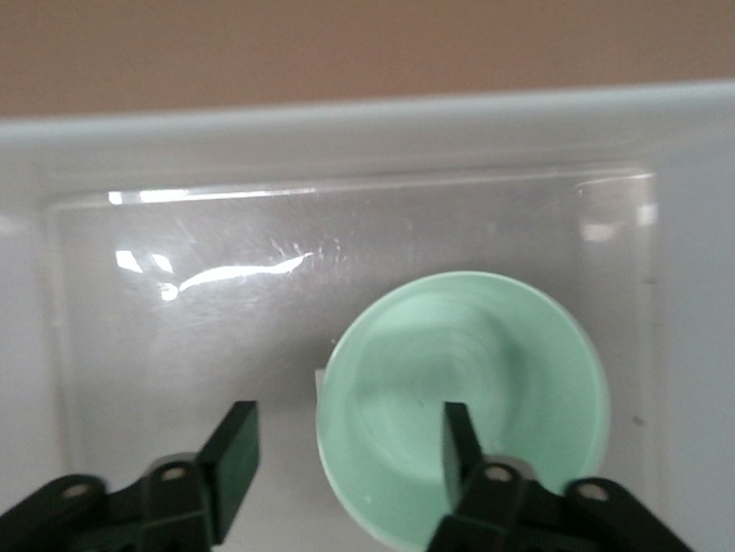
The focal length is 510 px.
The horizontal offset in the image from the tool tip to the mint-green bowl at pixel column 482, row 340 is 6.0 cm to the right.
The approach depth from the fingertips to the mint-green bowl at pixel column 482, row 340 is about 8.4 cm.
